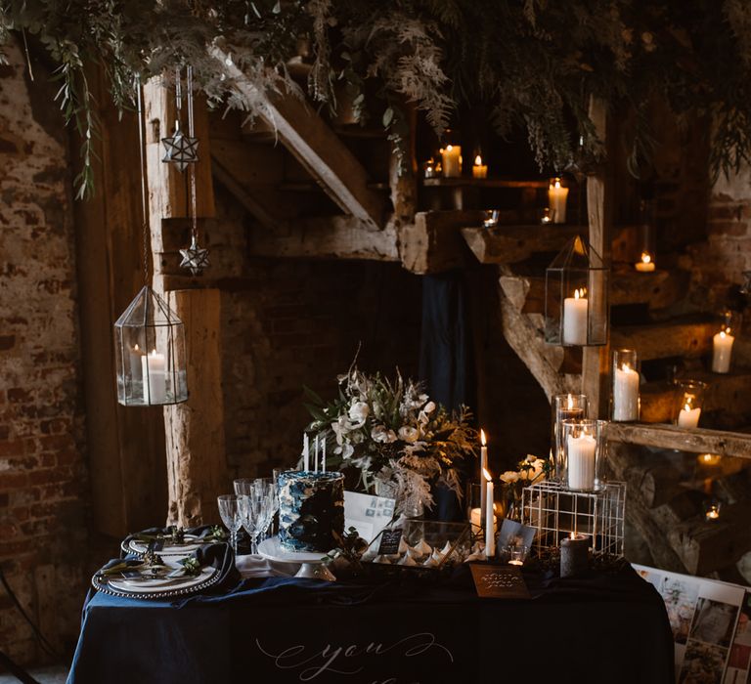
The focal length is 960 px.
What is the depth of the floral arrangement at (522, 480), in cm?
287.3
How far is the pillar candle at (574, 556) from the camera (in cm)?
248.6
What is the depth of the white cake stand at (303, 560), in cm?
253.3
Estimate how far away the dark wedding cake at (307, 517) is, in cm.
256.8
